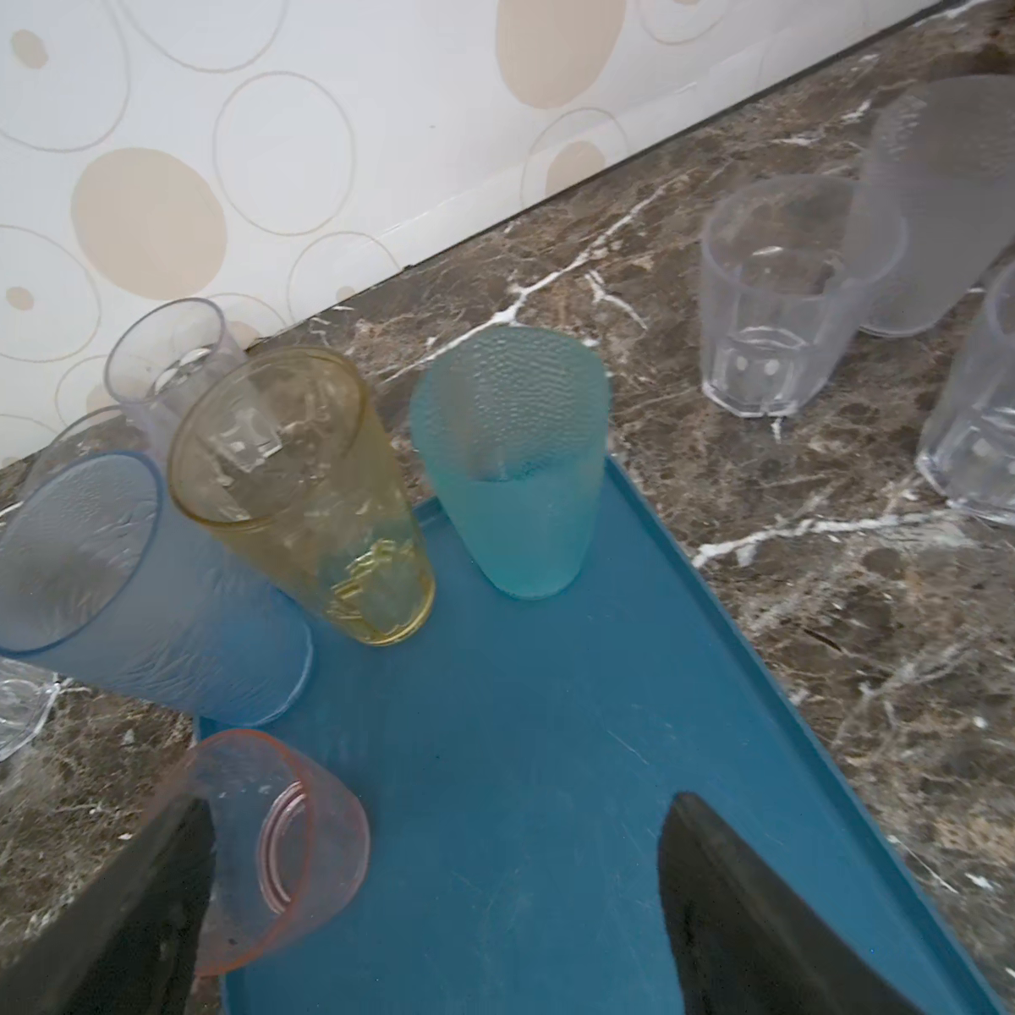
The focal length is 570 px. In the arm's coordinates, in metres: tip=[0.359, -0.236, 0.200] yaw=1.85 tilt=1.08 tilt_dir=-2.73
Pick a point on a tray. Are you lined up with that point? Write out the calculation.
Tray: at (515, 737)
Spot straight below the gripper: (531, 891)
Gap right in the picture ≈ -0.001 m
Gap up in the picture ≈ 0.059 m
Picture right, in the arm's axes = (cos(yaw), sin(yaw)) = (cos(1.85), sin(1.85)) = (-0.276, 0.961)
Picture up, in the arm's axes = (-sin(yaw), cos(yaw)) = (-0.961, -0.276)
Move = gap right × picture right + gap up × picture up = -0.001 × (-0.276, 0.961) + 0.059 × (-0.961, -0.276) = (-0.056, -0.017) m
Target = tip + move = (0.359, -0.236) + (-0.056, -0.017) = (0.303, -0.253) m
Distance to move = √((-0.056)² + (-0.017)²) = 0.059 m
Lined up (within 0.02 m)? 0.059 ≥ 0.02, so no
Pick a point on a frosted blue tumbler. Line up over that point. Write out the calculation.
Frosted blue tumbler: at (526, 544)
Spot straight below the gripper: (531, 891)
Gap right in the picture ≈ 0.016 m
Gap up in the picture ≈ 0.118 m
Picture right, in the arm's axes = (cos(yaw), sin(yaw)) = (cos(1.85), sin(1.85)) = (-0.276, 0.961)
Picture up, in the arm's axes = (-sin(yaw), cos(yaw)) = (-0.961, -0.276)
Move = gap right × picture right + gap up × picture up = 0.016 × (-0.276, 0.961) + 0.118 × (-0.961, -0.276) = (-0.118, -0.017) m
Target = tip + move = (0.359, -0.236) + (-0.118, -0.017) = (0.241, -0.253) m
Distance to move = √((-0.118)² + (-0.017)²) = 0.119 m
Lined up already (within 0.02 m)? 0.119 ≥ 0.02, so no
